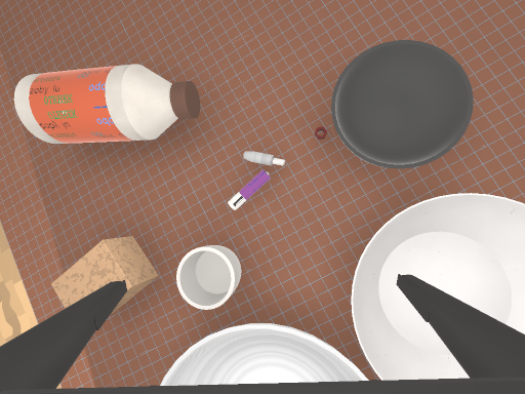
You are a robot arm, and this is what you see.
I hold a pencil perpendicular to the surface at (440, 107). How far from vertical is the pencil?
47 deg
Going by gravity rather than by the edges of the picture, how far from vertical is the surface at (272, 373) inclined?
90 deg
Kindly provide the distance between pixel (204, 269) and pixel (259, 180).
97 millimeters
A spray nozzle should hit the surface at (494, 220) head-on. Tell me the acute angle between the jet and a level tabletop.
36 deg
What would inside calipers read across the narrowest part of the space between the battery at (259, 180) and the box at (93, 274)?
97 millimeters
